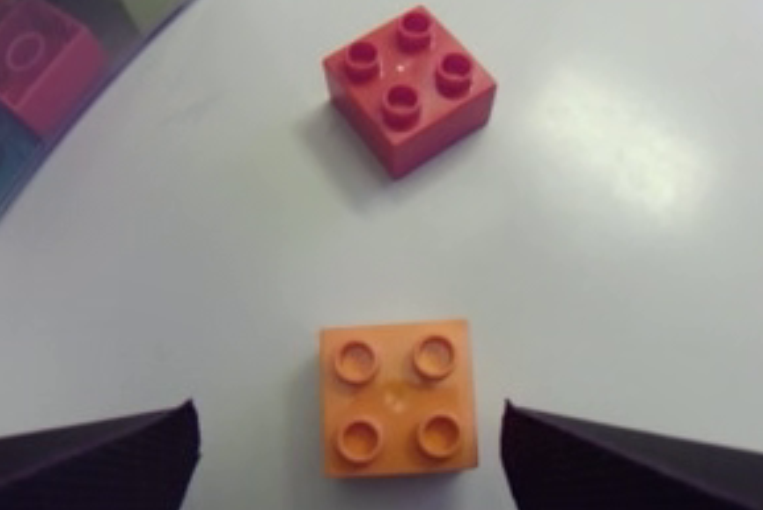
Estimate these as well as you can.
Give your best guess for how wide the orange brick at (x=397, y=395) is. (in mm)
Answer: 31 mm.
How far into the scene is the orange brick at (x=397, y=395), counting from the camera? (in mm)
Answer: 119 mm.
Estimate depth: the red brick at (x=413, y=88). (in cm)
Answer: 13.5 cm.
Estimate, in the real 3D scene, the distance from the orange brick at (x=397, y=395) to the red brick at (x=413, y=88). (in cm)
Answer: 6.9 cm.
